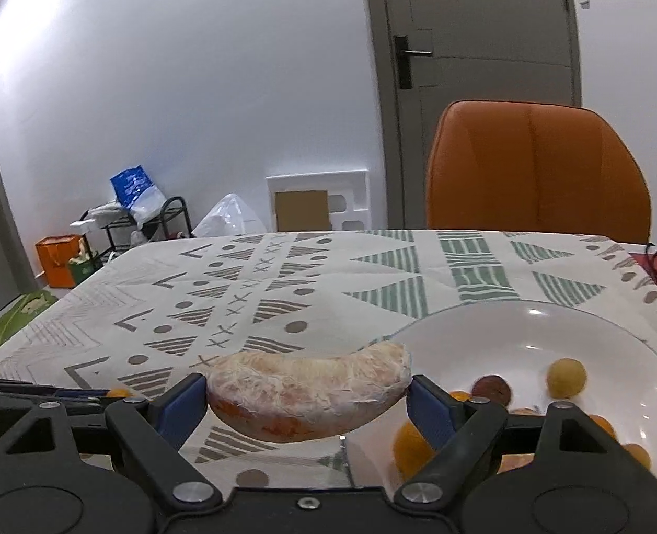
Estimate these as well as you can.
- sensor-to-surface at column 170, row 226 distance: 6.2 feet.
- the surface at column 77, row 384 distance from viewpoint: 0.9 feet.
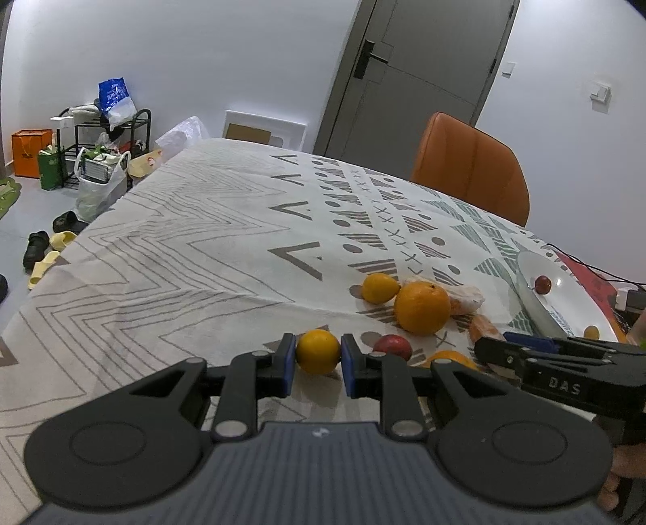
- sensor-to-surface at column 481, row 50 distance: 4.0 feet.
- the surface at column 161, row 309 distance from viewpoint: 0.5 feet.
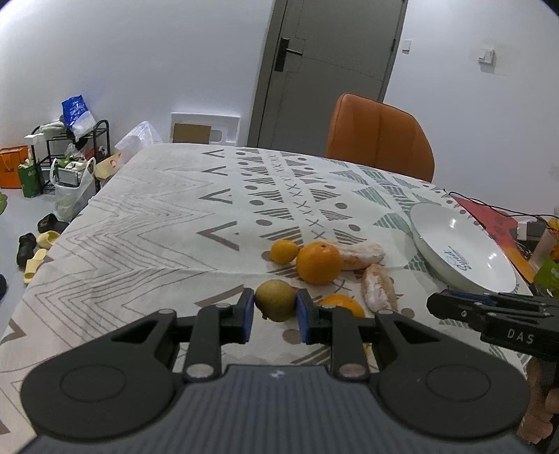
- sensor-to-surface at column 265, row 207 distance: 1.1 feet.
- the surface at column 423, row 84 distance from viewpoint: 3.8 feet.
